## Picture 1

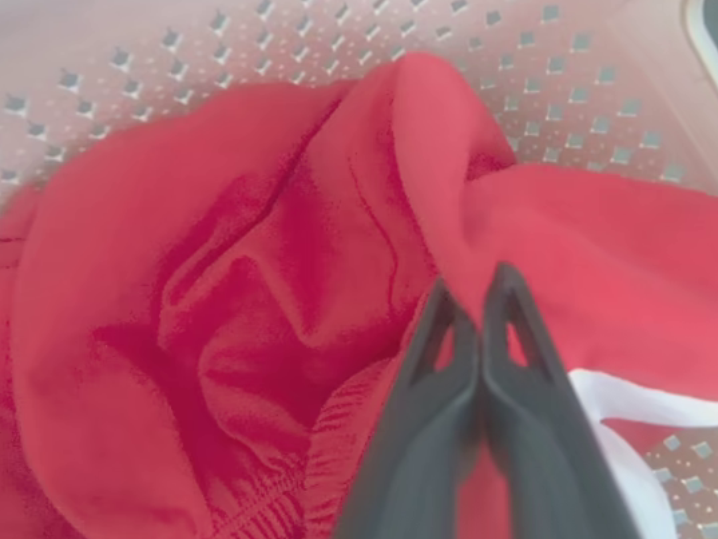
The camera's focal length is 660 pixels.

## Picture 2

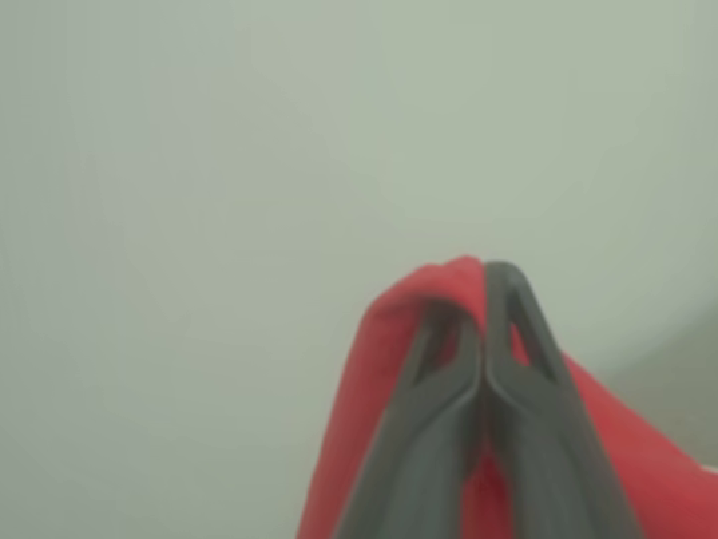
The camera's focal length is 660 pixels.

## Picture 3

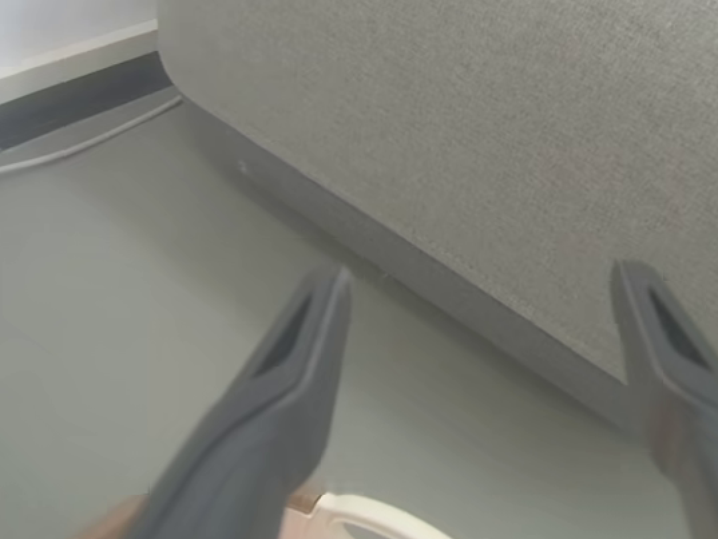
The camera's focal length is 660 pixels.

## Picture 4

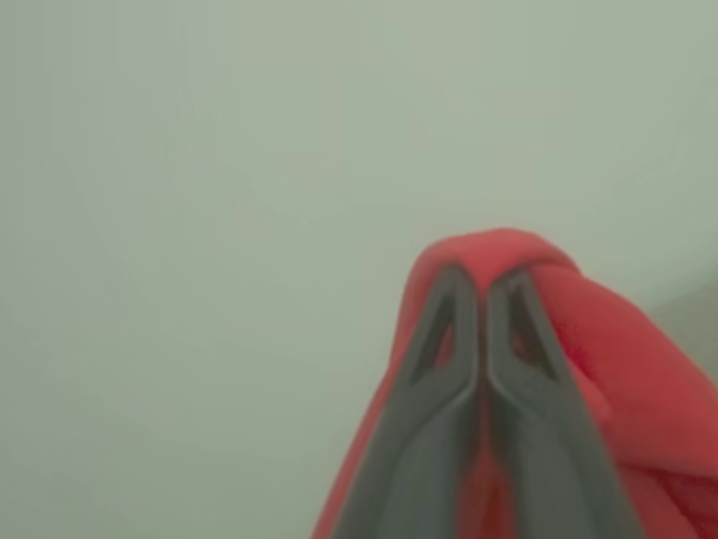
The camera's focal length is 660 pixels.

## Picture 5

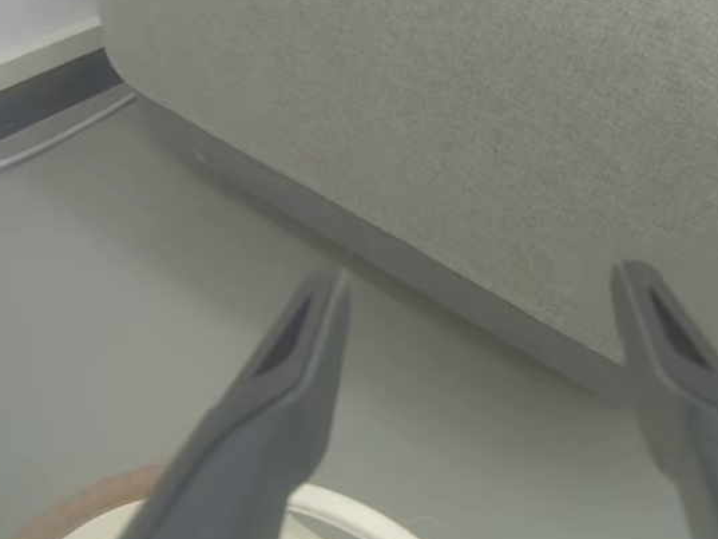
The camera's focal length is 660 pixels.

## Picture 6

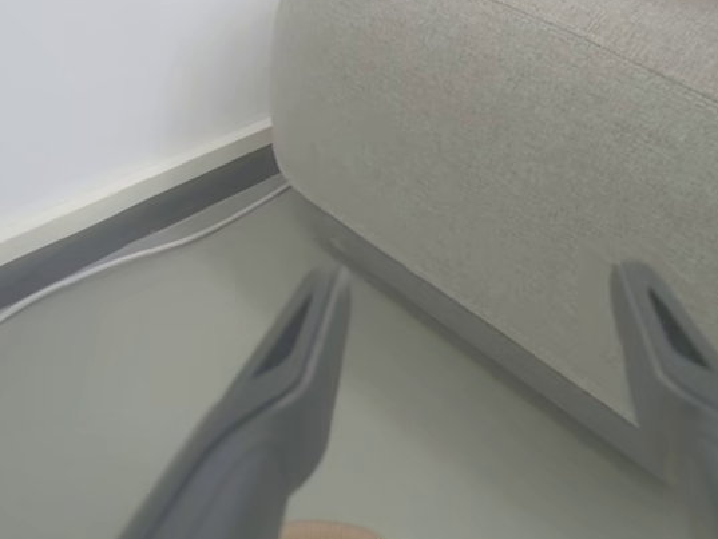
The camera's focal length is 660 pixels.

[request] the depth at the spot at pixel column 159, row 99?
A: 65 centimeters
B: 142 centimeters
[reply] A
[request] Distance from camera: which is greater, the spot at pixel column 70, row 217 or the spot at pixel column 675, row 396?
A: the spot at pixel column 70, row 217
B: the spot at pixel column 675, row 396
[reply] A
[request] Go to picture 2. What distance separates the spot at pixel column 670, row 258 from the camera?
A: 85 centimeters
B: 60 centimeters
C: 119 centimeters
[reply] A
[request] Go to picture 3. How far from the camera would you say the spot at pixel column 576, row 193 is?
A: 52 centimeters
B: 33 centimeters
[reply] B
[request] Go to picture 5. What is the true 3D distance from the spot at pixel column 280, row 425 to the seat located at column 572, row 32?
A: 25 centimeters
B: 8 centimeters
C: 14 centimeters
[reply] A
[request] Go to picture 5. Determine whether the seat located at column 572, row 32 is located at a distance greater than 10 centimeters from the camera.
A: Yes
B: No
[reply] A
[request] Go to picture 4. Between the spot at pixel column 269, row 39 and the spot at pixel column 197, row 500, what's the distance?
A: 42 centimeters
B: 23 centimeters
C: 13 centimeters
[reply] A
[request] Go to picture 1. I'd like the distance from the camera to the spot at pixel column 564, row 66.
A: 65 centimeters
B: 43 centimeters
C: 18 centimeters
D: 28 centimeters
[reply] C
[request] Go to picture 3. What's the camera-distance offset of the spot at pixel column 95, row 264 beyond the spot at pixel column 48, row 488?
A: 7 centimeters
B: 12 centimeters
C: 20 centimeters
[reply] B
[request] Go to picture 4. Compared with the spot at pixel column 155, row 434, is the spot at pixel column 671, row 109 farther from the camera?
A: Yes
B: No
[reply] A
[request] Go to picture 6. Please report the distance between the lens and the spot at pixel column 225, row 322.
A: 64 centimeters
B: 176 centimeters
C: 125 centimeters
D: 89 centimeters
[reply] A
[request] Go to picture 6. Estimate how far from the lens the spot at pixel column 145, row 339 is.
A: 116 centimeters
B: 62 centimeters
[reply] B
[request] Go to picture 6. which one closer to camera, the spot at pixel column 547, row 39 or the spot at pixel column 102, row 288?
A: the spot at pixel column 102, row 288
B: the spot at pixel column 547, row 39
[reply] B
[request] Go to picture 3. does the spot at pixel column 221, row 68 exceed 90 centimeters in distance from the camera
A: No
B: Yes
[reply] A
